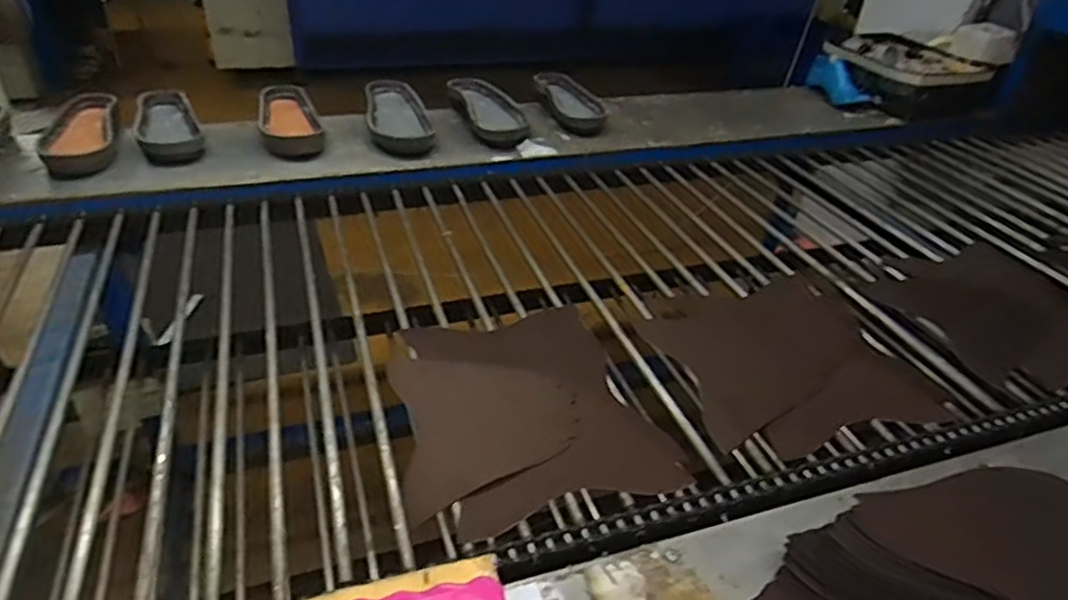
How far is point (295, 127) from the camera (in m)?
1.360
